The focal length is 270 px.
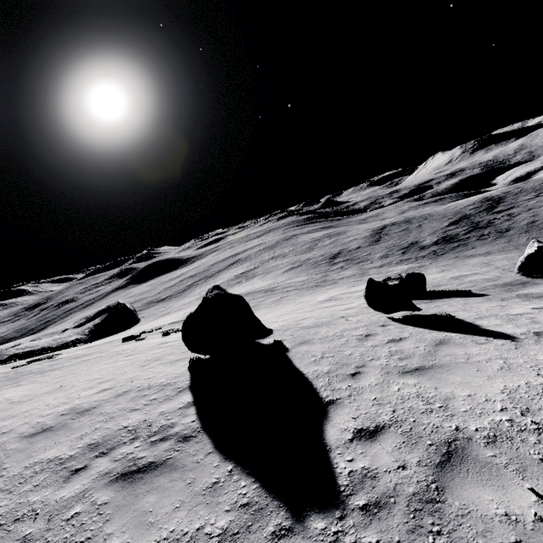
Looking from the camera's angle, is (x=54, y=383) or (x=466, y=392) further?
(x=54, y=383)

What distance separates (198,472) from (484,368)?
19.4ft

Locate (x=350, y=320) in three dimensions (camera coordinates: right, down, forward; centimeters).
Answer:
(349, 215, 1195)

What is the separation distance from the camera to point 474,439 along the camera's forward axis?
3.90m

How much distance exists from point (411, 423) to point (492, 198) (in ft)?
204

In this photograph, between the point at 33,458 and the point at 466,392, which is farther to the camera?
the point at 33,458

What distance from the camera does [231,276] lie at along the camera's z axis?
64250mm

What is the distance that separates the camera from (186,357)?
10523 millimetres

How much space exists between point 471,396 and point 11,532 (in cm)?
762

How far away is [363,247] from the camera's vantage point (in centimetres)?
4609

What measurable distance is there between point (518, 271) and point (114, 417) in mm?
20725

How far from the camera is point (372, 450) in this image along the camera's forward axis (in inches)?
161

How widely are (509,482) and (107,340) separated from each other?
28848mm

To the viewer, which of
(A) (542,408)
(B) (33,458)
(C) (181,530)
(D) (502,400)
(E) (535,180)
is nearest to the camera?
(C) (181,530)

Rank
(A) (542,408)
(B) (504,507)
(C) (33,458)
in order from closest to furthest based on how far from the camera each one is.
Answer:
(B) (504,507) → (A) (542,408) → (C) (33,458)

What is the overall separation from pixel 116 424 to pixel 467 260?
105 ft

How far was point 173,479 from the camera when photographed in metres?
4.36

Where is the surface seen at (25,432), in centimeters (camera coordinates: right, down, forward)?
(-630, 413, 697)

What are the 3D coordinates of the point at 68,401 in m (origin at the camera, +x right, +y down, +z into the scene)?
(-6.30, 4.04, 8.42)

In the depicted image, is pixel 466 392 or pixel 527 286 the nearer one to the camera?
pixel 466 392

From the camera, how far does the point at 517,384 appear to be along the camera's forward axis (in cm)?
492

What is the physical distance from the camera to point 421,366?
622 centimetres

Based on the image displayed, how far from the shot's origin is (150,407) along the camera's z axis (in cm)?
687
